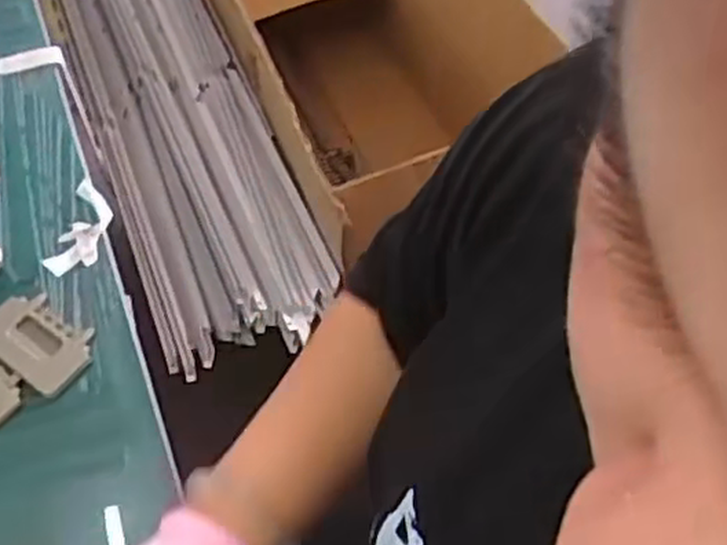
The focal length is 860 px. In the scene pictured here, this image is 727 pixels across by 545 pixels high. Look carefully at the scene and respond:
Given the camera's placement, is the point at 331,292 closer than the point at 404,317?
No

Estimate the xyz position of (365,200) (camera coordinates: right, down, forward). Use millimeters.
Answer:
(2, -64, 757)

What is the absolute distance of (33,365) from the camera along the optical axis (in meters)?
0.603

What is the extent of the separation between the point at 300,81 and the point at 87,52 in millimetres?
314

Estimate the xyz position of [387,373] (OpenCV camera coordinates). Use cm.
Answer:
(1.3, 5.6, 47.2)

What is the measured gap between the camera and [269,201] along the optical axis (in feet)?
2.970

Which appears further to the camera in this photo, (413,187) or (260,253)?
(260,253)

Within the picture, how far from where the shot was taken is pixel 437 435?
12.89 inches

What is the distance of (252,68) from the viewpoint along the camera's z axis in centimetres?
99.8

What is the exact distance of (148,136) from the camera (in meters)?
0.943

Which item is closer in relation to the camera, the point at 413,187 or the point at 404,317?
the point at 404,317

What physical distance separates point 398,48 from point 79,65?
1.495 ft

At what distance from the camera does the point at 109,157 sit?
0.929 meters

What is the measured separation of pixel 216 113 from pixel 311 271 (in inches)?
9.15

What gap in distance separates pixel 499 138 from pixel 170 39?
748 millimetres

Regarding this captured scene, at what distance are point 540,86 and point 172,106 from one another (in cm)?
69.9

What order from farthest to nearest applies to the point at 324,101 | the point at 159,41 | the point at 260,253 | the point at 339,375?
the point at 324,101, the point at 159,41, the point at 260,253, the point at 339,375

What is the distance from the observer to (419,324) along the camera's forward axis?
51.7 centimetres

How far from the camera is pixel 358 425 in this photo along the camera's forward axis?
46.2 centimetres

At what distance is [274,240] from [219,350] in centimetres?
13.3

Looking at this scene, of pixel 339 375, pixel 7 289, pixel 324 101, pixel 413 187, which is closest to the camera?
pixel 339 375

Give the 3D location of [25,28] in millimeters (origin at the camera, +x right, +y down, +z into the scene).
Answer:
(-506, -366, 1263)

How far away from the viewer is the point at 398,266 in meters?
0.509
